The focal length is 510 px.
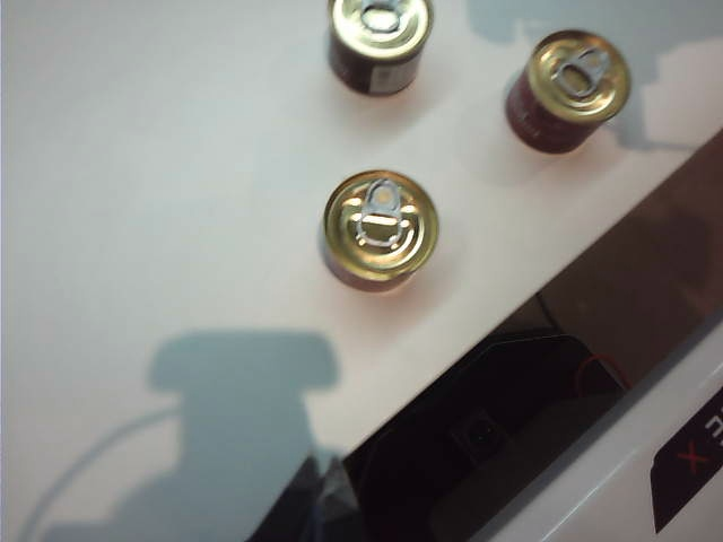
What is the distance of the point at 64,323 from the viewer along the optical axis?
247 millimetres

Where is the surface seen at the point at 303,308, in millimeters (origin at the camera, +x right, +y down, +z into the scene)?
(-34, 18, 259)

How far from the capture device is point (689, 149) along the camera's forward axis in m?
0.30

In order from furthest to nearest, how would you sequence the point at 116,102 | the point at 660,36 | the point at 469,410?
the point at 469,410 → the point at 660,36 → the point at 116,102

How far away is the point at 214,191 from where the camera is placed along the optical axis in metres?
0.27

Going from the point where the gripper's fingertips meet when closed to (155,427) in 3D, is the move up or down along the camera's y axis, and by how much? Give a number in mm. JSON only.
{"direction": "down", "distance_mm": 35}

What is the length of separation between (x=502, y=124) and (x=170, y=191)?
0.612ft

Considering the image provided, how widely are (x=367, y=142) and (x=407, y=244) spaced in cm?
7.8

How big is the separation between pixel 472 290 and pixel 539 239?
0.158ft

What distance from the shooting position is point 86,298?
251mm

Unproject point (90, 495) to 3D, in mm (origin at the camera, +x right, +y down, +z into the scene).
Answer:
(-126, 100, 232)

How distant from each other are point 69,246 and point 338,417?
0.16 metres

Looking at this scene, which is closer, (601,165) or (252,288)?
(252,288)

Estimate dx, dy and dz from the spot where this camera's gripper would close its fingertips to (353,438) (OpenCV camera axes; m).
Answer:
(0.001, 0.042, 0.153)

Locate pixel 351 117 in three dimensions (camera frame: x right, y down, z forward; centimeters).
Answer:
(-1.1, -8.6, 28.6)

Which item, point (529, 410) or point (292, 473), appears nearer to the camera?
point (292, 473)

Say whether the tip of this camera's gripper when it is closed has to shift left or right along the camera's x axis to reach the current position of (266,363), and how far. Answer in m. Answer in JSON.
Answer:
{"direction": "left", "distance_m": 0.042}

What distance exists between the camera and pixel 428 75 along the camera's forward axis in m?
0.30

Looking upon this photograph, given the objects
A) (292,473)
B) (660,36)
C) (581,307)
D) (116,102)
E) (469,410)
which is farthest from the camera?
(581,307)

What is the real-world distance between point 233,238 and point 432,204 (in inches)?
4.07

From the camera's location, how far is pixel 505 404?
90.3cm

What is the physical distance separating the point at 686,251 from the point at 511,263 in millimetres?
1120

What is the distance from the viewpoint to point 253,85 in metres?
0.28

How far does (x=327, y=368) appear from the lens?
0.25 m

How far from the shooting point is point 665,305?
1146 millimetres

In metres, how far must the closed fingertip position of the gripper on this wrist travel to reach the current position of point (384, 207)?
0.16

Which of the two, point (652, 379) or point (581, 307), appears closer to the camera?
point (652, 379)
